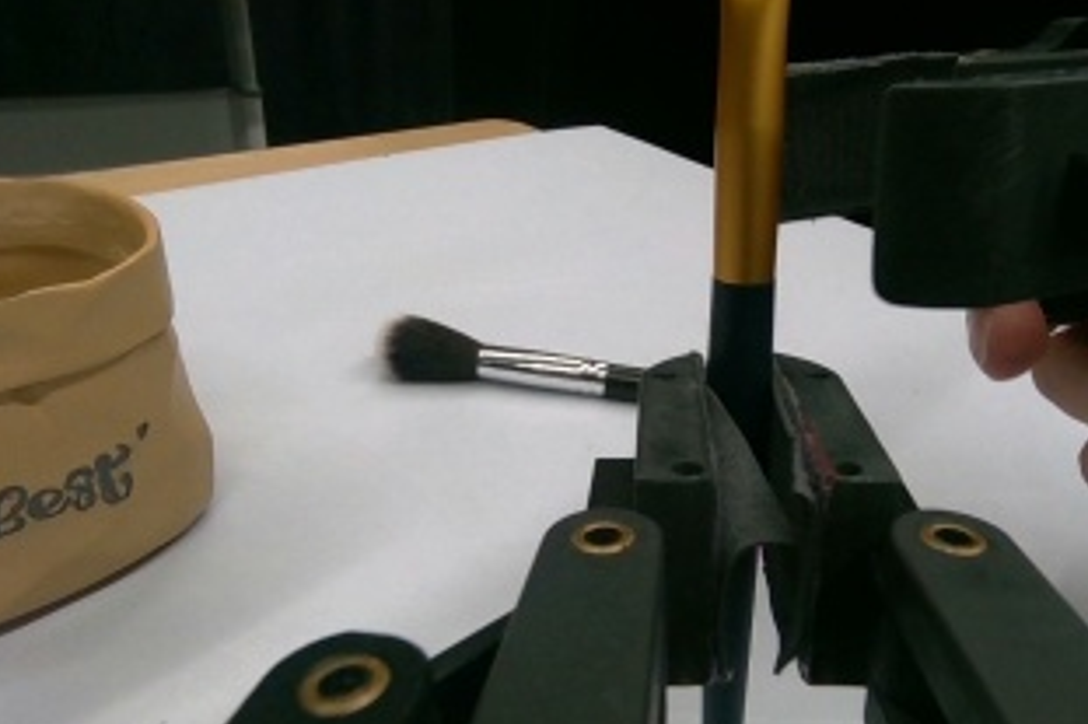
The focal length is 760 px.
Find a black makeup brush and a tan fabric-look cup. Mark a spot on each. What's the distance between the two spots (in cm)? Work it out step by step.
Black makeup brush: at (432, 355), depth ≈ 26.2 cm
Tan fabric-look cup: at (61, 428), depth ≈ 15.3 cm
Difference in the image plane ≈ 4.7 cm
Depth difference = 26.2 - 15.3 = 10.9 cm
Total distance = √(difference in the image plane² + depth difference²) = √(4.7² + 10.9²) = 11.9 cm
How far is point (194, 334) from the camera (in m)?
0.273
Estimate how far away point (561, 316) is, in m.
0.328
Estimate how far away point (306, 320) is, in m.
0.292
